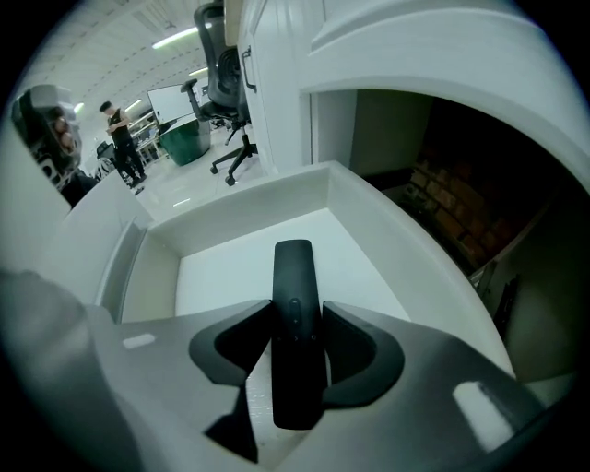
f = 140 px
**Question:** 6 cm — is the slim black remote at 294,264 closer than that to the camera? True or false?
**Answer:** False.

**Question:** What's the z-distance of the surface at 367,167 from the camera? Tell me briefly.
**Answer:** Maybe 19.4 cm.

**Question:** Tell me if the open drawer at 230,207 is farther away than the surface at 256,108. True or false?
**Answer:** False.

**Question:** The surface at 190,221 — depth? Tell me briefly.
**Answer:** Looks like 12.5 cm.

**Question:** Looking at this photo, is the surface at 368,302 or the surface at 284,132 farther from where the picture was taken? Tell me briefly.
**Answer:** The surface at 284,132.

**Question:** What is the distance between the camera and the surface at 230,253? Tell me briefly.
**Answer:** I'd say 14.7 cm.

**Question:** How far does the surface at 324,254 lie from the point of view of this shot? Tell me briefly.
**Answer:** The camera is 13.7 cm from the surface at 324,254.

